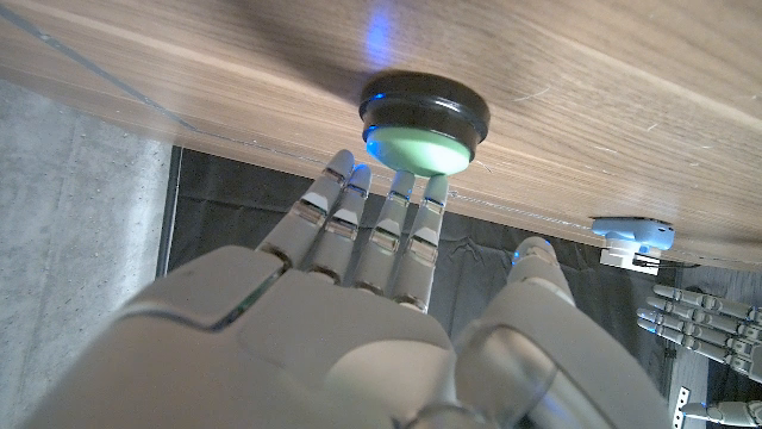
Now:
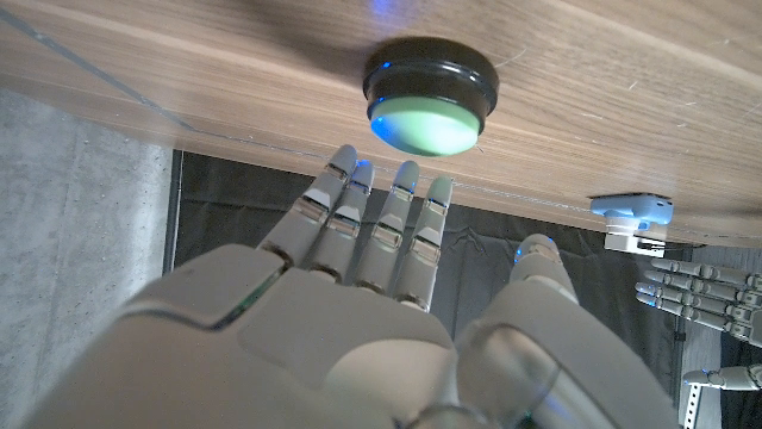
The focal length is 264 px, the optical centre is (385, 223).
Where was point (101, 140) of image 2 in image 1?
[99, 133]
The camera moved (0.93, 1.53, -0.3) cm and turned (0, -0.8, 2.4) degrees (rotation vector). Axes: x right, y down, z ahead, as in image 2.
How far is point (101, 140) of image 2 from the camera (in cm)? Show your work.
Match in image 1: (99, 133)
Lens distortion: small
With the camera's turn undone = (99, 133) rotated by (0, 0.8, -2.4) degrees = (103, 146)
Disparity in y = 146 − 140 = 6 px, too small to triangulate
Depth by eye ≈ 53.1 cm
